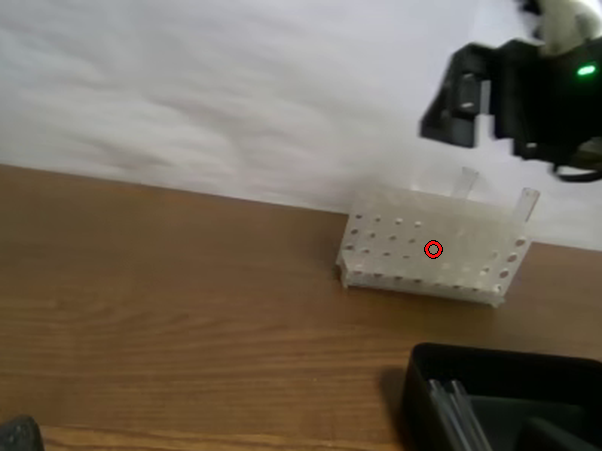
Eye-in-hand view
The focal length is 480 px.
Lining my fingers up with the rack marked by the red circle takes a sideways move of 15 centimetres to the right.
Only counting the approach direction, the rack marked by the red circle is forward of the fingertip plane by 38 centimetres.
